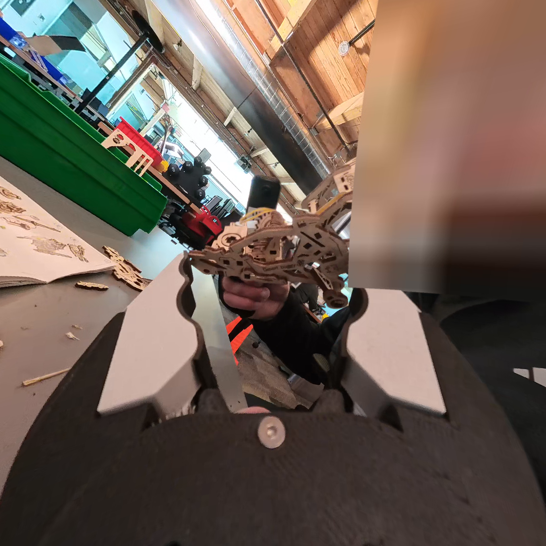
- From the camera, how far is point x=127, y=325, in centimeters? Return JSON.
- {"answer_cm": 8.0}
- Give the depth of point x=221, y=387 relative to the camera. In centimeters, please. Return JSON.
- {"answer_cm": 26.0}
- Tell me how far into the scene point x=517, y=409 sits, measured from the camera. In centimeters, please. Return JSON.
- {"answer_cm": 17.9}
